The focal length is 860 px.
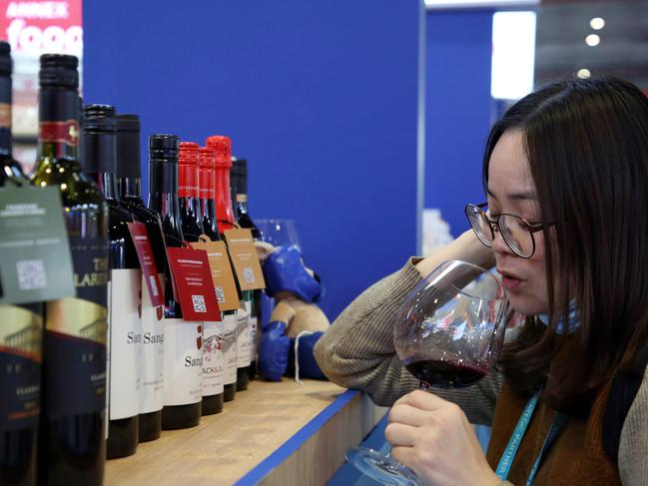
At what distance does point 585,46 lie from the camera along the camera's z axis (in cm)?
703

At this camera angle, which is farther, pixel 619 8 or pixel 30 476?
pixel 619 8

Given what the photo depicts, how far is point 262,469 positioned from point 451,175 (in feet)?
19.0

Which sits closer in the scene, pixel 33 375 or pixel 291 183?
pixel 33 375

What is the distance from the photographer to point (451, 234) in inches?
258

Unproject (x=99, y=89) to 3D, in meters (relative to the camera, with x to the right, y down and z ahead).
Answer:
(-0.58, -0.40, 2.23)

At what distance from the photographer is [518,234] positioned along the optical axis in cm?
118

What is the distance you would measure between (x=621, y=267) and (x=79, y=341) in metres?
0.76

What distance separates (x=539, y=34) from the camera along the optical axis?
7.00 m

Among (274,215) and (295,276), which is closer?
(295,276)

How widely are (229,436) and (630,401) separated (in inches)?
20.0

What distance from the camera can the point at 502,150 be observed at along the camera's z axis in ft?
4.04

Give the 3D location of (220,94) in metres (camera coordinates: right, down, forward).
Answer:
(-0.26, -0.37, 2.15)

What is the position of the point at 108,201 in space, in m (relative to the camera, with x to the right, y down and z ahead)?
(-0.25, -0.05, 0.99)

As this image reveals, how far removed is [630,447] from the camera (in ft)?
3.44

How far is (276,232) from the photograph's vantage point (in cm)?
176

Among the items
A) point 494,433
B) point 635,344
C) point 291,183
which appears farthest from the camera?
point 291,183

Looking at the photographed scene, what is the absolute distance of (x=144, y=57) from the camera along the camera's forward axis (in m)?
2.17

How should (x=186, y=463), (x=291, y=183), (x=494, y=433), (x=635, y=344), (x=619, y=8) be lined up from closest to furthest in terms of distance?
(x=186, y=463) < (x=635, y=344) < (x=494, y=433) < (x=291, y=183) < (x=619, y=8)

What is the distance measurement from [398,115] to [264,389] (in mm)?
828

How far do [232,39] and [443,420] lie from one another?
4.33 feet

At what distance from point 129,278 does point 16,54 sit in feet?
12.1

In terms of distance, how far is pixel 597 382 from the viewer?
3.85 feet
